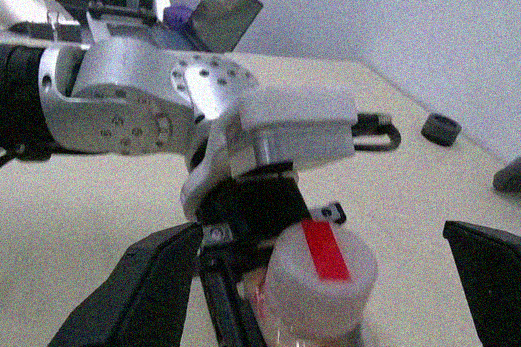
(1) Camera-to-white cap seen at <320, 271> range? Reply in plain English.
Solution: About 12.4 cm.
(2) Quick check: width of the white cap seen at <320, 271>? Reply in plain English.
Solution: That'd be about 3.7 cm.
